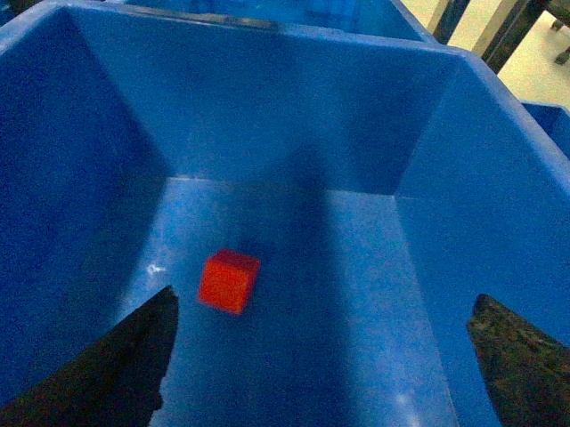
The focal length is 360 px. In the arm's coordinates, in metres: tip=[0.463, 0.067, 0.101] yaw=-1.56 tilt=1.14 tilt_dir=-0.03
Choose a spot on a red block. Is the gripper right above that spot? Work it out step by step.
Red block: at (230, 271)
Where the gripper would land: (279, 403)
Gap right in the picture ≈ -0.044 m
Gap up in the picture ≈ 0.081 m
Picture right, in the arm's axes = (cos(yaw), sin(yaw)) = (cos(-1.56), sin(-1.56)) = (0.011, -1.000)
Picture up, in the arm's axes = (-sin(yaw), cos(yaw)) = (1.000, 0.011)
Move = gap right × picture right + gap up × picture up = -0.044 × (0.011, -1.000) + 0.081 × (1.000, 0.011) = (0.081, 0.045) m
New position = tip + move = (0.463, 0.067) + (0.081, 0.045) = (0.544, 0.112) m
Distance to move = √(0.081² + 0.045²) = 0.093 m
Lined up (within 0.02 m)? 0.093 ≥ 0.02, so no
